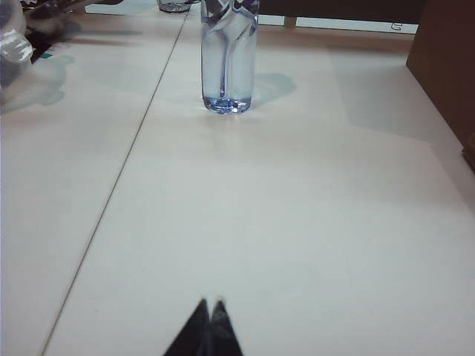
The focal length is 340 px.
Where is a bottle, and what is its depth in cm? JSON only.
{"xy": [228, 20], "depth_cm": 34.3}
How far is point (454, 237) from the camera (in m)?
0.286
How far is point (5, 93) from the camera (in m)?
0.419
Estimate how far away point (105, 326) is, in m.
0.216
